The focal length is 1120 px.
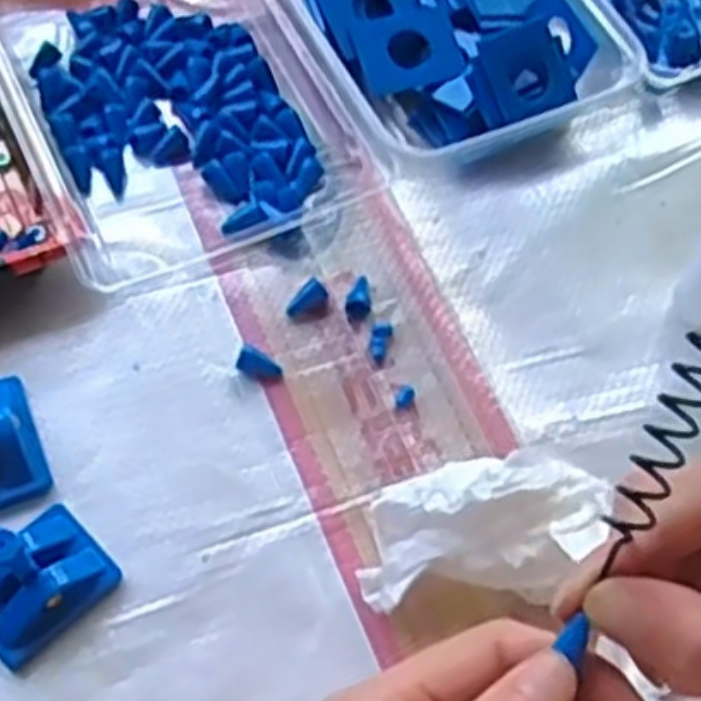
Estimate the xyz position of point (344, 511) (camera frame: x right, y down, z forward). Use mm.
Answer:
(-2, 54, 374)

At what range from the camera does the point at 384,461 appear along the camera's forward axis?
0.38 metres

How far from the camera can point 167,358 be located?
1.314ft

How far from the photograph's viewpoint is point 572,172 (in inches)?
17.59

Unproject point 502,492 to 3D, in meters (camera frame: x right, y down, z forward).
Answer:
(0.046, 0.043, 0.341)

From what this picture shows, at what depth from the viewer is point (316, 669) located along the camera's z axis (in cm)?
34.7

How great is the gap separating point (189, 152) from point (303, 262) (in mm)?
68

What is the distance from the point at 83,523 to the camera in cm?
36.8

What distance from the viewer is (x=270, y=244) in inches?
16.75

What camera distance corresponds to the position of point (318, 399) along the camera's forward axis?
39.4cm

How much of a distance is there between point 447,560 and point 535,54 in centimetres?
21.0

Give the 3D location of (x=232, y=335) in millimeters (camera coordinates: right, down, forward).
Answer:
(-43, -5, 406)

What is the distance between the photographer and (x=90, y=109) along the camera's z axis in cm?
44.5

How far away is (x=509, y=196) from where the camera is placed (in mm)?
440
